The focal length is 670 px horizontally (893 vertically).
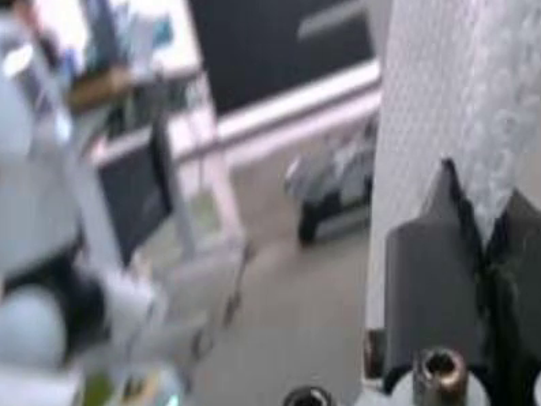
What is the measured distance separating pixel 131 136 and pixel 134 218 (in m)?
0.269

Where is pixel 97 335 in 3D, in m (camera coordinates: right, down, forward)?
(-0.376, 0.224, 1.601)

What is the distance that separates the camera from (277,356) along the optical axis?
2.185 meters

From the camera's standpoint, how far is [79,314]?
151.6 centimetres

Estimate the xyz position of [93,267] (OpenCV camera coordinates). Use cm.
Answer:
(-38.6, 10.9, 160.6)

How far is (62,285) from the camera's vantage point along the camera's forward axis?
1.491m

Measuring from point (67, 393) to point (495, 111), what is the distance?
1307 mm

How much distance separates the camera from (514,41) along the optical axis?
0.113 metres

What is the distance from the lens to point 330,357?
201.2 cm

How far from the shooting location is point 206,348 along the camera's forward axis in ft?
8.299

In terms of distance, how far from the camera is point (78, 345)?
1503 mm

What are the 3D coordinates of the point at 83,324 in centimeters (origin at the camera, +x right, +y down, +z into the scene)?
(-38.7, 19.6, 152.9)

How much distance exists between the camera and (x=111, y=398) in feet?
5.088

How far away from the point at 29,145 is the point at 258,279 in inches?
68.16

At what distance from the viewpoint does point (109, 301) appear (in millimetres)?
1642
